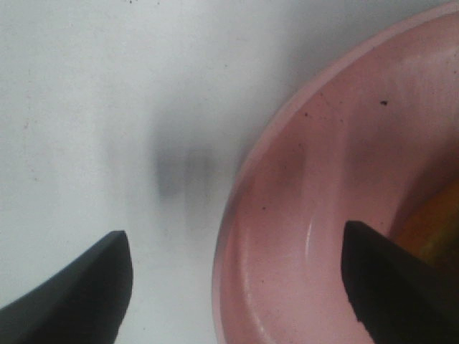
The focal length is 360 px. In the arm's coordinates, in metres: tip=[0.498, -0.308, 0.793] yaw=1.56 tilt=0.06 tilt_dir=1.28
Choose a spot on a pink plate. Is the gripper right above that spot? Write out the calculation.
Pink plate: pixel (301, 236)
Where the gripper would land: (223, 207)
Offset right in the picture ≈ 0.035 m
Offset up in the picture ≈ -0.018 m
Picture right, in the arm's axes = (cos(yaw), sin(yaw)) = (cos(1.56), sin(1.56)) = (0.011, 1.000)
Picture up, in the arm's axes = (-sin(yaw), cos(yaw)) = (-1.000, 0.011)
Move = offset right × picture right + offset up × picture up = 0.035 × (0.011, 1.000) + (-0.018) × (-1.000, 0.011) = (0.018, 0.035) m
New position = tip + move = (0.498, -0.308) + (0.018, 0.035) = (0.516, -0.273) m
Length of the move = √(0.018² + 0.035²) = 0.039 m
Lined up (within 0.02 m)? 0.039 ≥ 0.02, so no
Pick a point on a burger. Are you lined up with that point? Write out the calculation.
Burger: pixel (439, 218)
Where the gripper would land: (223, 207)
Offset right in the picture ≈ 0.086 m
Offset up in the picture ≈ -0.002 m
Picture right, in the arm's axes = (cos(yaw), sin(yaw)) = (cos(1.56), sin(1.56)) = (0.011, 1.000)
Picture up, in the arm's axes = (-sin(yaw), cos(yaw)) = (-1.000, 0.011)
Move = offset right × picture right + offset up × picture up = 0.086 × (0.011, 1.000) + (-0.002) × (-1.000, 0.011) = (0.003, 0.086) m
New position = tip + move = (0.498, -0.308) + (0.003, 0.086) = (0.501, -0.222) m
Length of the move = √(0.003² + 0.086²) = 0.086 m
Lined up (within 0.02 m)? 0.086 ≥ 0.02, so no
